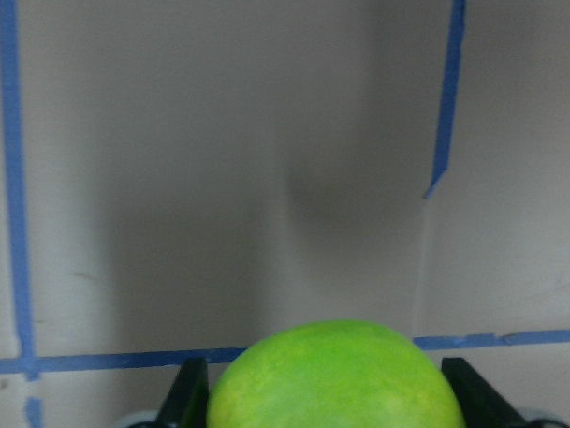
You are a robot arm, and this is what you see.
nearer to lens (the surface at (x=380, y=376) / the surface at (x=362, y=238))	The surface at (x=380, y=376)
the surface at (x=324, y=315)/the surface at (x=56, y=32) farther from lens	The surface at (x=324, y=315)
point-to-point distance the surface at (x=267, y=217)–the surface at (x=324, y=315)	2.6 inches
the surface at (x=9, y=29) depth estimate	8.0 inches
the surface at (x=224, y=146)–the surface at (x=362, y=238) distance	3.6 inches
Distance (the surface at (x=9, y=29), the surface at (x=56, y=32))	0.8 inches
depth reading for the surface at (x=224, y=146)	8.8 inches
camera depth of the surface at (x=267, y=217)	9.2 inches
